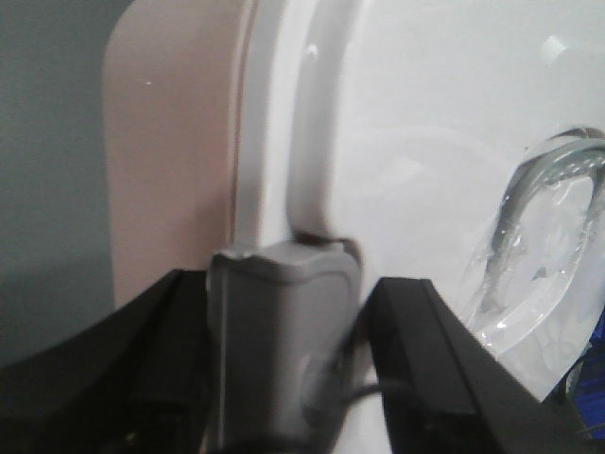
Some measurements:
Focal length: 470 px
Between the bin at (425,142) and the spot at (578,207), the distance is 0.140 m.
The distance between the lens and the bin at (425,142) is 0.114 m.
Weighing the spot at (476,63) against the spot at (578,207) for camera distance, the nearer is the spot at (476,63).
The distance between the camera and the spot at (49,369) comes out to 0.070 m.
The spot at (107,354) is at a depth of 0.077 m.
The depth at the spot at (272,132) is 0.090 m.
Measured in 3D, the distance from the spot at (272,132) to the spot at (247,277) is 0.028 m.
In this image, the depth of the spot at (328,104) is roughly 0.090 m.
